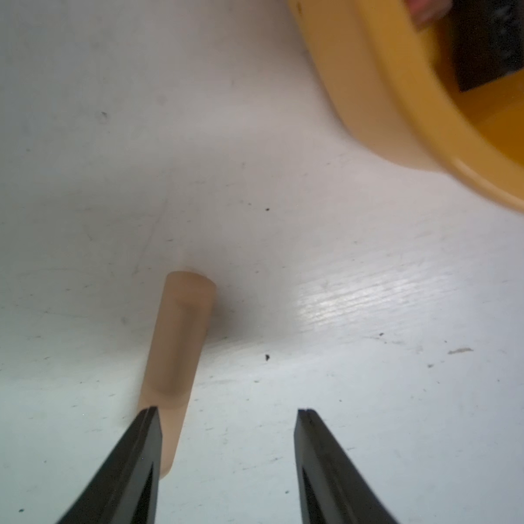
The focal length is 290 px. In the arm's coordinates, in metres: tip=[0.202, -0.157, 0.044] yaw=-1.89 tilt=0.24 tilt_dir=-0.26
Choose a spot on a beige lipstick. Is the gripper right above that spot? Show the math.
Beige lipstick: pixel (180, 346)
Where the gripper would land: (238, 359)
Offset right in the picture ≈ -0.024 m
Offset up in the picture ≈ 0.010 m
Picture right, in the arm's axes = (cos(yaw), sin(yaw)) = (cos(-1.89), sin(-1.89)) = (-0.314, -0.949)
Picture up, in the arm's axes = (-sin(yaw), cos(yaw)) = (0.949, -0.314)
Move = offset right * picture right + offset up * picture up = -0.024 * (-0.314, -0.949) + 0.010 * (0.949, -0.314) = (0.017, 0.020) m
Goal = tip + move = (0.202, -0.157) + (0.017, 0.020) = (0.219, -0.137) m
Length of the move = sqrt(0.017^2 + 0.020^2) = 0.026 m
Lined up (within 0.02 m)? 0.026 >= 0.02, so no
